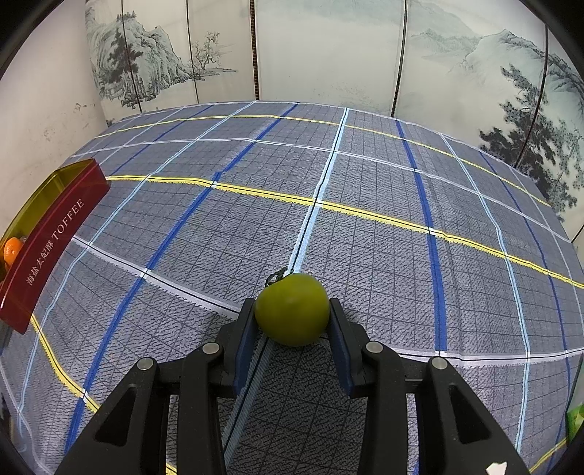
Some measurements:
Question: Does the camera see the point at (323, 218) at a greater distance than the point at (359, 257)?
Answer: Yes.

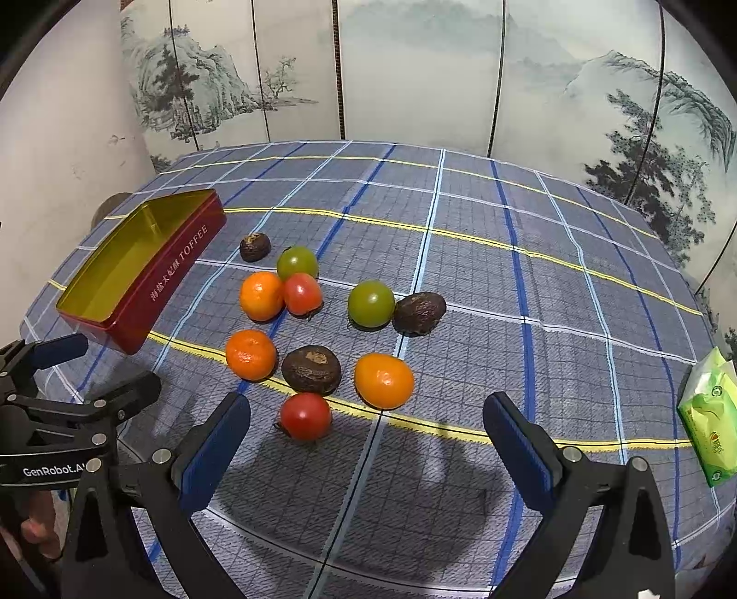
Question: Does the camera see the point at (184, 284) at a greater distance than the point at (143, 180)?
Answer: No.

